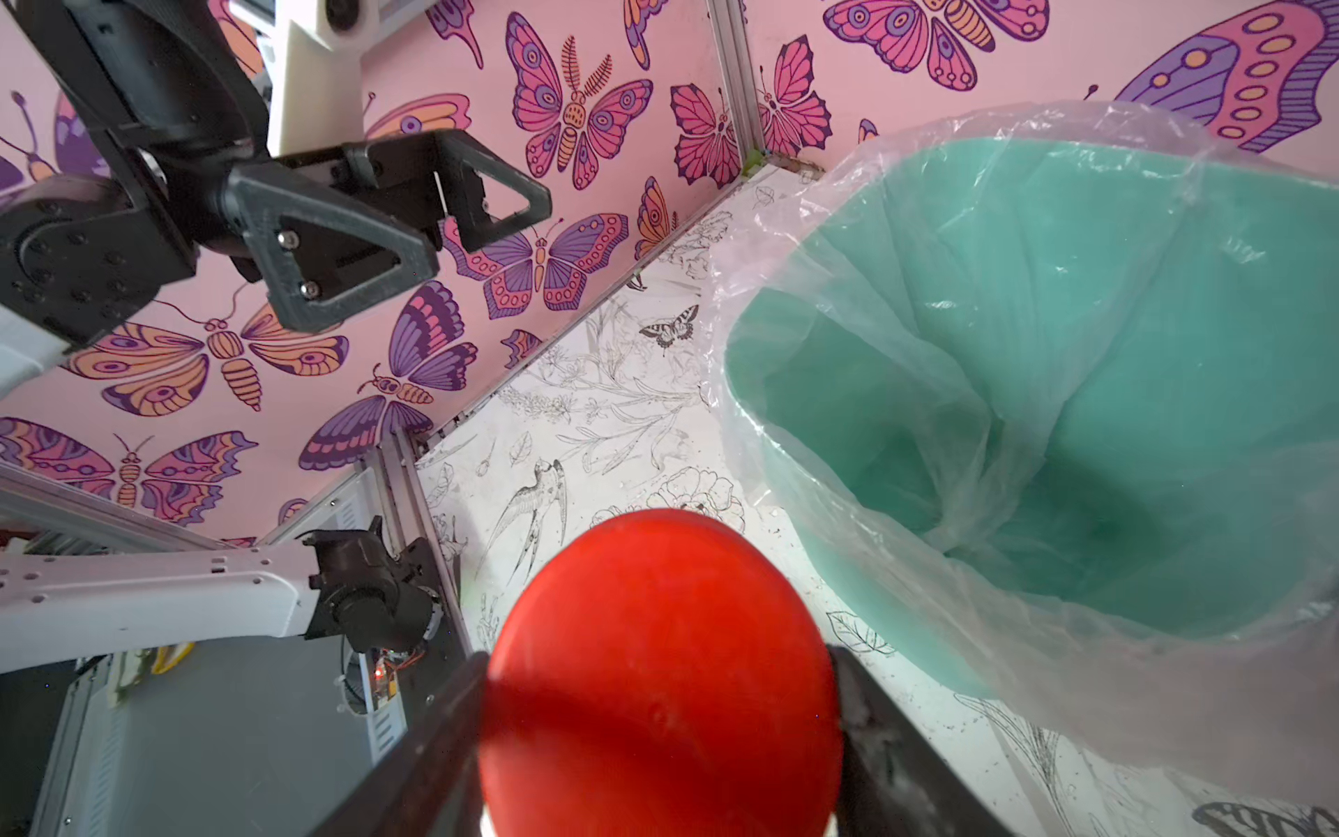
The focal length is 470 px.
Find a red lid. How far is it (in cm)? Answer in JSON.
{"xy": [662, 699], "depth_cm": 8.0}
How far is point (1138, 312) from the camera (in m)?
0.25
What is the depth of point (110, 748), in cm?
60.7
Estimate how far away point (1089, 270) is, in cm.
26.0
